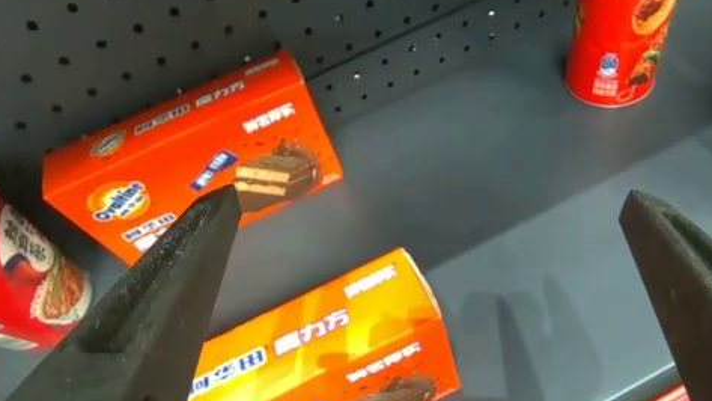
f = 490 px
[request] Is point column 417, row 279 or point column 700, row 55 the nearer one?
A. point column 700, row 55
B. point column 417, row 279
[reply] B.
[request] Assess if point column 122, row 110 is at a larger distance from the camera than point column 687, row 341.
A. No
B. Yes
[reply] B.
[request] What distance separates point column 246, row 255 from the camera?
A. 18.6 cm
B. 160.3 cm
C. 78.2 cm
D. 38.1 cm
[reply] D.
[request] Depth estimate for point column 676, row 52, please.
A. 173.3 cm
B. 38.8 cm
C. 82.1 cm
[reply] B.
